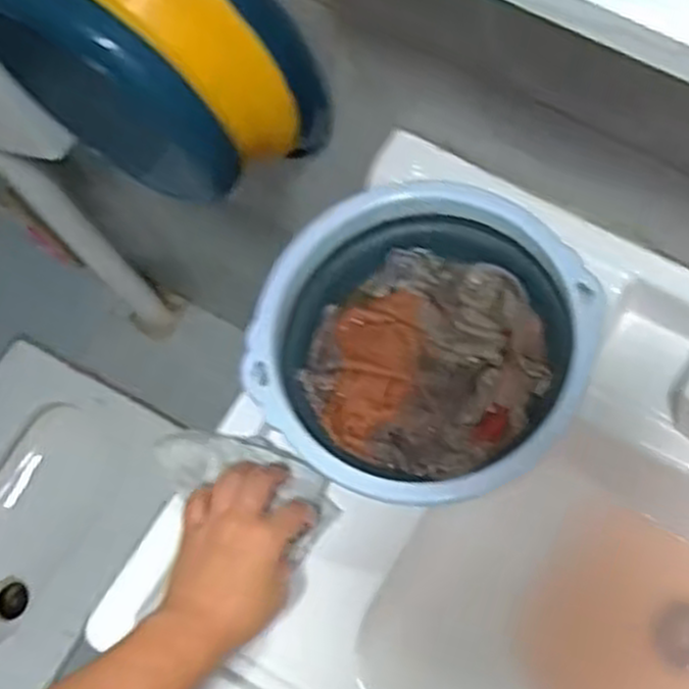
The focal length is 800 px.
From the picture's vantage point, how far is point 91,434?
1608 millimetres

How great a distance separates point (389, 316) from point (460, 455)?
120 millimetres

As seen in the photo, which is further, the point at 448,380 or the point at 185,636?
the point at 448,380

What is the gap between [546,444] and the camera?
52.8cm

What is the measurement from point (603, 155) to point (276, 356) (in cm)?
36.1

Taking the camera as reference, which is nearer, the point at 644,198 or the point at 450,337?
the point at 450,337

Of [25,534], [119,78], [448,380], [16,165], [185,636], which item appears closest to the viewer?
[185,636]

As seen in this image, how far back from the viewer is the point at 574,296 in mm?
551

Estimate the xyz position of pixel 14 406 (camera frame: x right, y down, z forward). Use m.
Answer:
(-0.604, 0.134, 1.654)

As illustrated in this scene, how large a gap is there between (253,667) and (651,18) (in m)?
0.485

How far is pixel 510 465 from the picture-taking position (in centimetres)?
52.6

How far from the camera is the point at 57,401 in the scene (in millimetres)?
1655

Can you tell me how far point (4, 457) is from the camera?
1629 millimetres

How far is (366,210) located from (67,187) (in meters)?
0.960

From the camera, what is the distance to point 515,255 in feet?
1.964

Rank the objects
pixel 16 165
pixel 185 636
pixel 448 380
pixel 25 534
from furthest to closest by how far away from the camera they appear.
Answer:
pixel 25 534 > pixel 16 165 > pixel 448 380 > pixel 185 636

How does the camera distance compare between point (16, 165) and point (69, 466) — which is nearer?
point (16, 165)

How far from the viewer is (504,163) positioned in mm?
760

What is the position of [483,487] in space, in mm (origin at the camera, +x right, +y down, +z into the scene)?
(94, 96, 528)

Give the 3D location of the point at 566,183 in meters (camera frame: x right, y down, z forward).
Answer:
(0.207, -0.145, 0.757)

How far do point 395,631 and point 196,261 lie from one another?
3.772ft

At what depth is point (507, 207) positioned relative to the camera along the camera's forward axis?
58.7 cm

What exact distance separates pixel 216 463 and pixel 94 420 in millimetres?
1079
